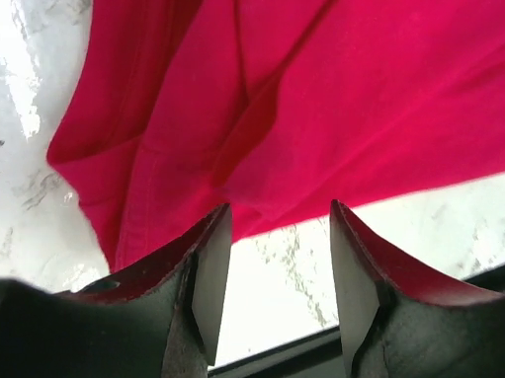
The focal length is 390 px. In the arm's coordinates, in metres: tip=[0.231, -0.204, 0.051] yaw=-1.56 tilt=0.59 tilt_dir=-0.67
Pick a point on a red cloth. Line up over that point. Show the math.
Red cloth: pixel (367, 64)
Where the gripper would land: (257, 186)
Error right in the picture ≈ 0.055 m
Error up in the picture ≈ 0.048 m
Picture right, in the arm's axes = (cos(yaw), sin(yaw)) = (cos(-1.56), sin(-1.56)) = (0.011, -1.000)
Picture up, in the arm's axes = (-sin(yaw), cos(yaw)) = (1.000, 0.011)
Move = error right * picture right + error up * picture up = 0.055 * (0.011, -1.000) + 0.048 * (1.000, 0.011) = (0.049, -0.054) m
New position = tip + move = (0.231, -0.204) + (0.049, -0.054) = (0.280, -0.258) m
Length of the move = sqrt(0.049^2 + (-0.054)^2) = 0.073 m
Already lined up (within 0.02 m)? 0.073 >= 0.02, so no
